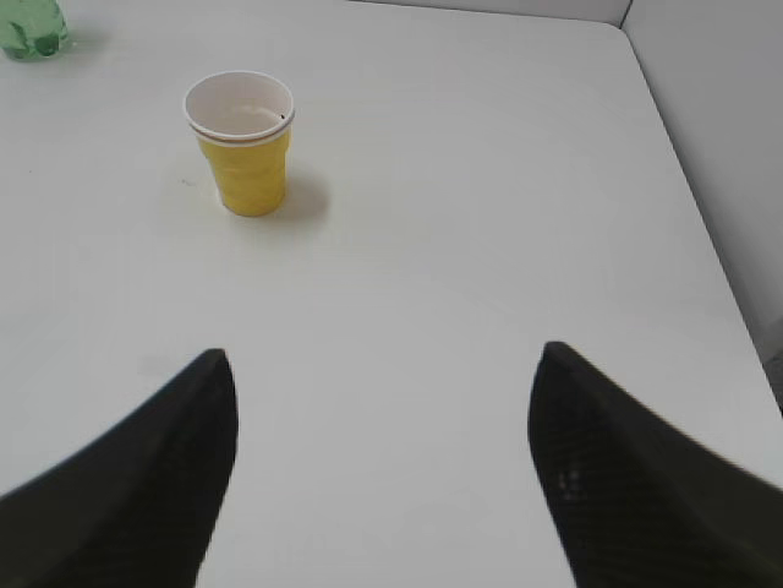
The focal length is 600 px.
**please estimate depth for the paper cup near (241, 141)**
37.2 centimeters

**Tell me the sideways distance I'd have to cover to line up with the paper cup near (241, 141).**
Left by 8.6 centimeters

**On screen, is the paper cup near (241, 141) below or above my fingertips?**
Above

